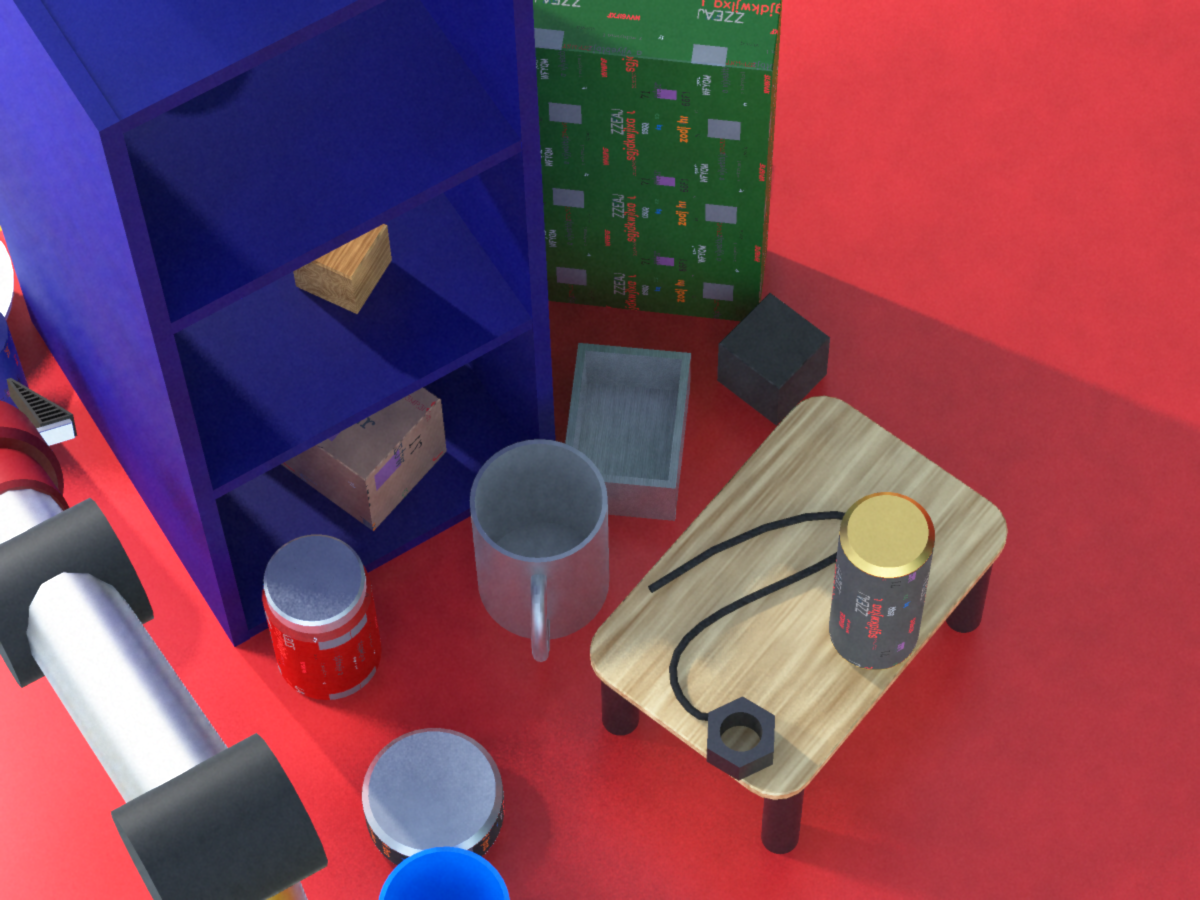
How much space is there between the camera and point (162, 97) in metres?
1.597

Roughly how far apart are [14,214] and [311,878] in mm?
439

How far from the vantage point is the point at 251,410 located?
195.7 centimetres

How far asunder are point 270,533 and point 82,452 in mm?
142

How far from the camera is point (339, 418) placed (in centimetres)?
195.4

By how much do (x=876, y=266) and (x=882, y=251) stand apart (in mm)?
12

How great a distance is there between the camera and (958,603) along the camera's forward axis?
78.70 inches

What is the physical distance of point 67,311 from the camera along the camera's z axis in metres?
2.027

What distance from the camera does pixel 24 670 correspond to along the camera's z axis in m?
1.727

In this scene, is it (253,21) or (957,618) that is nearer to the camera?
(253,21)

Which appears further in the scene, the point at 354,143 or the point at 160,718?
the point at 354,143

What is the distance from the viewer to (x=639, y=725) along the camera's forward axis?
2083mm

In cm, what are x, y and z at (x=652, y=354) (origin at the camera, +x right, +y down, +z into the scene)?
(3.4, -6.1, 215.3)

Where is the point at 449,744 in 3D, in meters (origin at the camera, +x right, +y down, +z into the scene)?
(-0.091, 0.178, 2.041)

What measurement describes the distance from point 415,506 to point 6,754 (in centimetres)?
29.9

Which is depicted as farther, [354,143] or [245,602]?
[245,602]

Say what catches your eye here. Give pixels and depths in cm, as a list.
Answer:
- can [880, 580]: 186.2 cm
- tray [632, 424]: 217.7 cm

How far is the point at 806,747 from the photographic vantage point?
1952 mm
